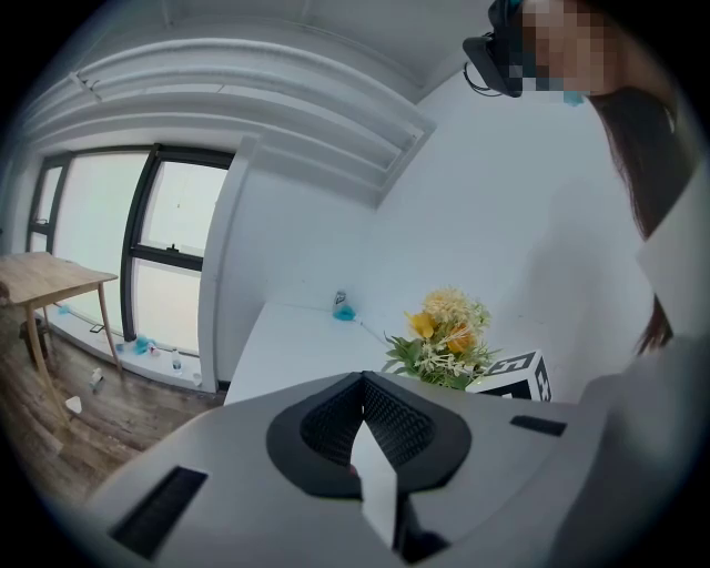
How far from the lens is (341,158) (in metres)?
0.928

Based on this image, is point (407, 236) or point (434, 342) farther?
point (407, 236)

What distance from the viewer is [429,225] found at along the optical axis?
2.151 ft

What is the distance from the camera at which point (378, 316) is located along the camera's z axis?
0.861 m

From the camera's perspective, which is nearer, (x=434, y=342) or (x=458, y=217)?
(x=434, y=342)

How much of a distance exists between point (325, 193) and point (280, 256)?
0.473 metres

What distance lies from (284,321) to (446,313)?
747 mm

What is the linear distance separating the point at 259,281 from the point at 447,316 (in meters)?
0.991

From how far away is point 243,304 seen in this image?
0.883 metres

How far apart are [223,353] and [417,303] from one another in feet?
3.836

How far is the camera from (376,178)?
1.042m

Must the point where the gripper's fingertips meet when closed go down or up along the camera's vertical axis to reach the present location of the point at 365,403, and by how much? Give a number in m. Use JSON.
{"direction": "down", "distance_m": 0.023}

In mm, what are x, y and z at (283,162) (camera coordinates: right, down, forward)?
(-429, -726, 810)

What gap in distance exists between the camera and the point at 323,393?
0.076m

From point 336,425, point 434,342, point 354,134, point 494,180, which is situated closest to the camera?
point 336,425

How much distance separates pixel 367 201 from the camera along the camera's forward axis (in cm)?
105.2

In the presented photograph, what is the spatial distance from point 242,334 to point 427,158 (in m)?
1.456

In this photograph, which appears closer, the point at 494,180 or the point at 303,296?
the point at 494,180

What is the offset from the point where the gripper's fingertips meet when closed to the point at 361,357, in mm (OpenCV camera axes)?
(10, 222, 498)

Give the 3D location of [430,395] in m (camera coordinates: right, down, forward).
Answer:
(0.038, 0.056, 0.072)

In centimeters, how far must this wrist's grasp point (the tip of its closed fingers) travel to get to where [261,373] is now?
40.9

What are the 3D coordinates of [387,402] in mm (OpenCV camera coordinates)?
(16, 60, 76)

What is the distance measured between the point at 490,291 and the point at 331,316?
0.837 metres

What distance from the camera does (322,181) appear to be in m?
0.918

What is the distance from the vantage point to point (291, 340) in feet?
1.987

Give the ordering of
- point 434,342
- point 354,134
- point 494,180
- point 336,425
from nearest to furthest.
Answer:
point 336,425, point 434,342, point 494,180, point 354,134

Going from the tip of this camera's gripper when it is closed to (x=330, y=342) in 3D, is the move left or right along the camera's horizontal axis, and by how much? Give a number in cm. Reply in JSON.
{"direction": "left", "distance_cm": 11.8}
